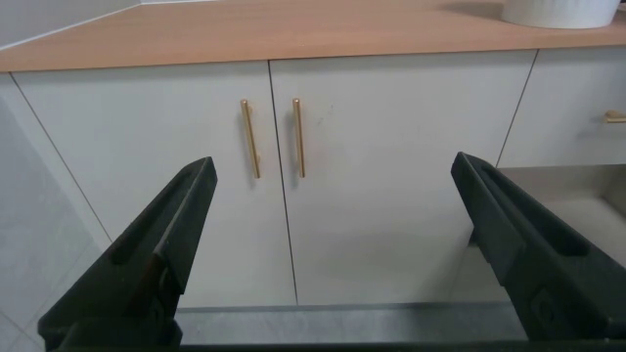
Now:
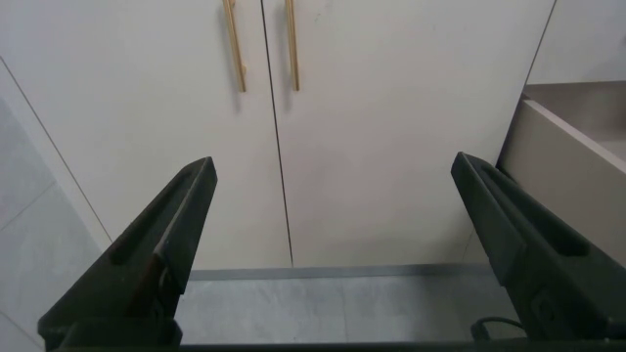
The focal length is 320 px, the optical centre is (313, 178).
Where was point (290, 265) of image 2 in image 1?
[295, 302]
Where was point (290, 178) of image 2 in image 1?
[296, 236]
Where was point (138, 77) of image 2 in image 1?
[167, 163]
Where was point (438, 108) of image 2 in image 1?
[423, 184]
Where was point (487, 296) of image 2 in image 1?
[470, 328]
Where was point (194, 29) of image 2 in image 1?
[216, 130]
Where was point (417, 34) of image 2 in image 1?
[404, 132]
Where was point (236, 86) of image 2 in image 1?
[250, 169]
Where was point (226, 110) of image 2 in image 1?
[242, 186]
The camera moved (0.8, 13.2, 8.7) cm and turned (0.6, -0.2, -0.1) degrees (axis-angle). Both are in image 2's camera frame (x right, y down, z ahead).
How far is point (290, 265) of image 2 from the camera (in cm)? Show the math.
Match in image 1: (295, 302)
Lens distortion: small
With the camera's turn undone = (295, 302) rotated by (-0.6, 0.2, 0.1) degrees = (296, 306)
Parallax in y = 306 - 265 = 41 px
Pixels from centre = 306 - 178 = 128 px
Depth = (focal length * move down - pixels from centre * move ahead) / parallax = (320 * 13.2 - 128 * 8.7) / 41 = (4224 - 1113.6) / 41 = 3110.4 / 41 = 75.9 cm
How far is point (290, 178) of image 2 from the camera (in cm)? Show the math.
Match in image 1: (296, 236)
Lens distortion: small
With the camera's turn undone = (296, 236) rotated by (-0.6, 0.2, 0.1) degrees = (297, 239)
Parallax in y = 239 - 178 = 61 px
Pixels from centre = 239 - 178 = 61 px
Depth = (focal length * move down - pixels from centre * move ahead) / parallax = (320 * 13.2 - 61 * 8.7) / 61 = (4224 - 530.7) / 61 = 3693.3 / 61 = 60.5 cm
